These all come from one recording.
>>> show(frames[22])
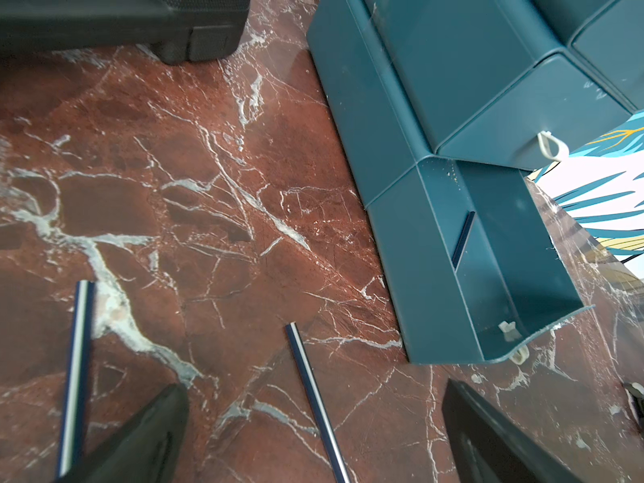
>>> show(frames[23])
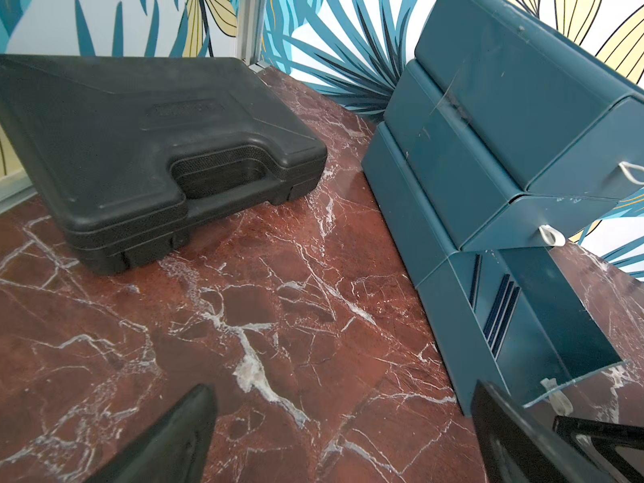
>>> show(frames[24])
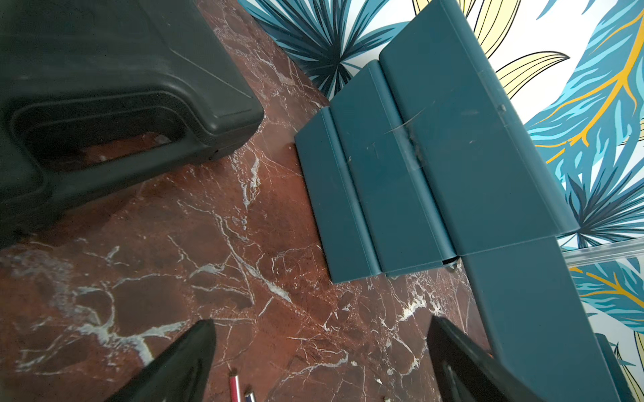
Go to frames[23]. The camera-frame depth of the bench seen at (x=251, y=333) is 9.1 inches.
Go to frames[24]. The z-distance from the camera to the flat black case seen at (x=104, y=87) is 5.4 inches.
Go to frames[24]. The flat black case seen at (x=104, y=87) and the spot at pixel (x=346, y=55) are 15.6 inches apart.
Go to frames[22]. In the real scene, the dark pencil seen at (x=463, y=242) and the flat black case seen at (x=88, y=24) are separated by 13.2 inches, point to point.
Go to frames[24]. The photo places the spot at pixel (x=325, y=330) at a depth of 10.2 inches.
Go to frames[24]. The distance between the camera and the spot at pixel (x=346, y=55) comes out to 17.0 inches.
